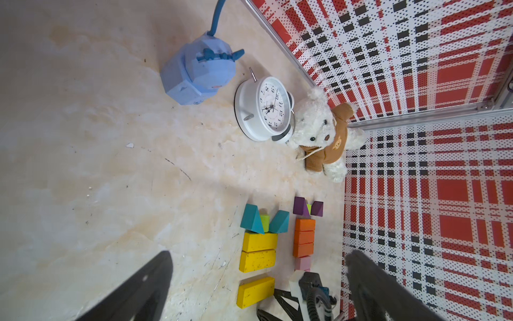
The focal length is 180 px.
Imagine walking toward the camera from a point far beyond both objects along its line of sight. Which would you reach first, the blue toy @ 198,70 or the short yellow block @ 255,291? the short yellow block
If the camera focused exactly on the blue toy, would the short yellow block @ 255,291 be blurred because it lies behind the focus or in front of the focus? behind the focus
To close the horizontal gap between the blue toy and the gripper by moving only the gripper, should it be shifted right or left? left
With respect to the blue toy, does a leftward slide of the gripper in the camera image move it toward it or away from it? toward it
